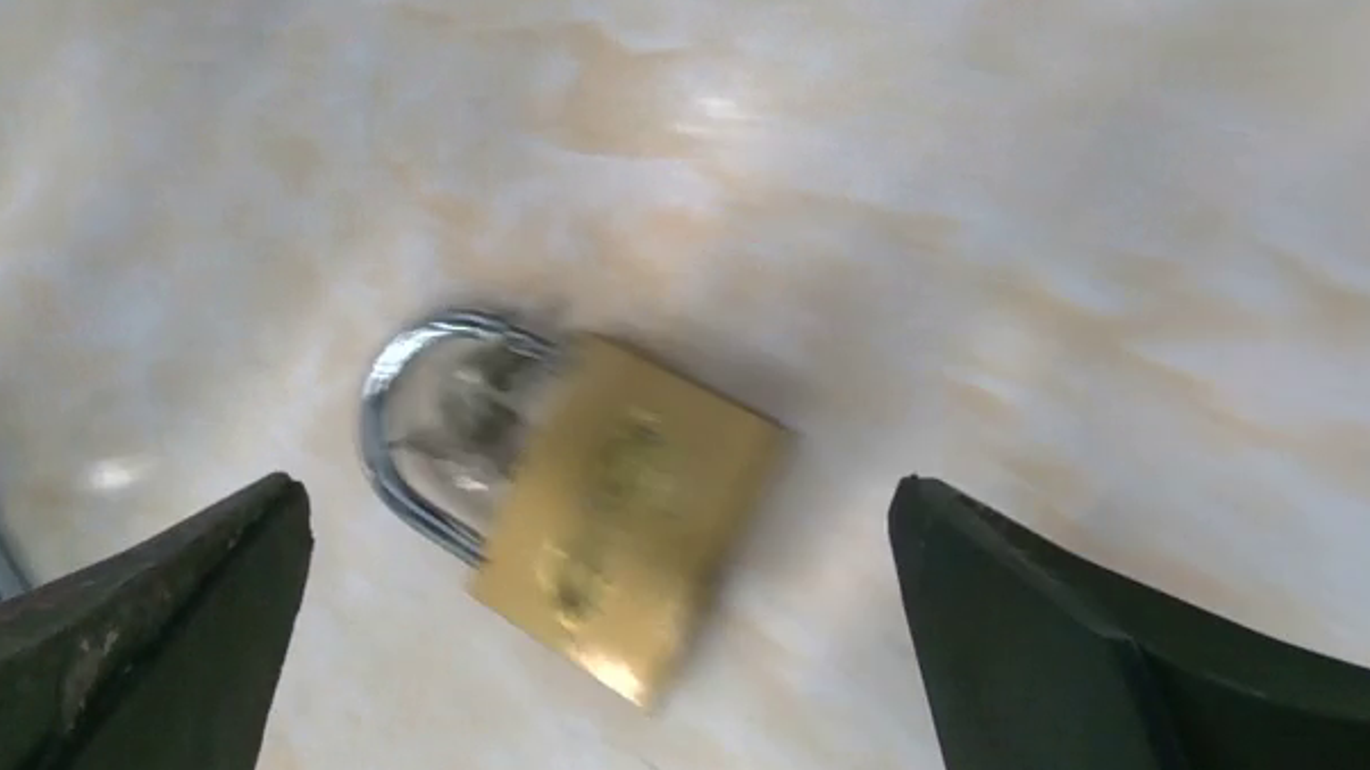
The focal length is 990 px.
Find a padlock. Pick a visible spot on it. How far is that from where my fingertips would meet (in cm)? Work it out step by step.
Where the fingertips would meet: pixel (608, 494), depth ≈ 14.9 cm
Padlock: pixel (571, 464), depth ≈ 21.0 cm
Ahead = object depth − fingertip depth = 21.0 − 14.9 = 6.1 cm
Right of the fingertips ≈ -1.0 cm
Down from the fingertips ≈ 0.2 cm
Straight-line distance = √(ahead² + right² + down²) = √(6.1² + (-1.0)² + 0.2²) = 6.2 cm
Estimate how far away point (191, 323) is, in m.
0.28
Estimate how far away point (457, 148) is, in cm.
24.1
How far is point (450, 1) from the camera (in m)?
0.24
